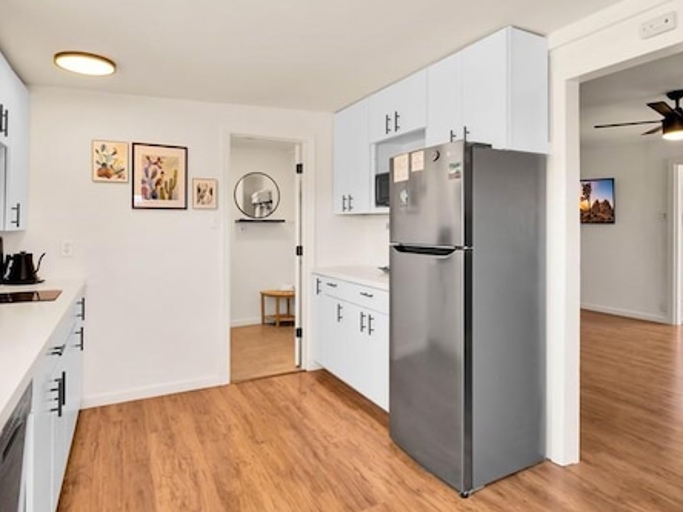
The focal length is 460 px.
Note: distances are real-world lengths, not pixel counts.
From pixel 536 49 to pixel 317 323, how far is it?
259 cm

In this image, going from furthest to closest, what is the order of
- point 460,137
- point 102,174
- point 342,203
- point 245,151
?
point 245,151 → point 342,203 → point 102,174 → point 460,137

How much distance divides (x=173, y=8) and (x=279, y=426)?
2.40 m

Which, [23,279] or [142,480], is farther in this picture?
[23,279]

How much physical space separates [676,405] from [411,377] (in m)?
2.10

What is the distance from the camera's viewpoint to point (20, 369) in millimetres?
1256

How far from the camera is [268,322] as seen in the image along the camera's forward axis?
5861 mm

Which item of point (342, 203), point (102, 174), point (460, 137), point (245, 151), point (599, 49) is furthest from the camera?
point (245, 151)

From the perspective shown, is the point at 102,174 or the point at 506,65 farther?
the point at 102,174

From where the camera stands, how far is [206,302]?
3.64 metres

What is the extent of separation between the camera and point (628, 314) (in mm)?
6094

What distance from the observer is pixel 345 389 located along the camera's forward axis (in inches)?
142

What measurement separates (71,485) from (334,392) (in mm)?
1790

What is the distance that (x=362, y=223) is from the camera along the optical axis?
424cm

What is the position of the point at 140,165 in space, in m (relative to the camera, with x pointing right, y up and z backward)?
(-1.48, 0.67, -3.37)

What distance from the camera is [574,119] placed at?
2350 millimetres

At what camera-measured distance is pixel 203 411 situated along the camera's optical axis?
318 cm

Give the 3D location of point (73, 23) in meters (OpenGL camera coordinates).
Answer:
(-1.29, 1.12, -2.18)

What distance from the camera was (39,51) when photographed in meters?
2.48

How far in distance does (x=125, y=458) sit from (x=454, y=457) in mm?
1750

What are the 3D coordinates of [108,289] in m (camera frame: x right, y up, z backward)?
(-1.68, -0.24, -3.33)

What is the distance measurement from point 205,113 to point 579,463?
11.2 feet

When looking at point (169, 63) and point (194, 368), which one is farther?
point (194, 368)
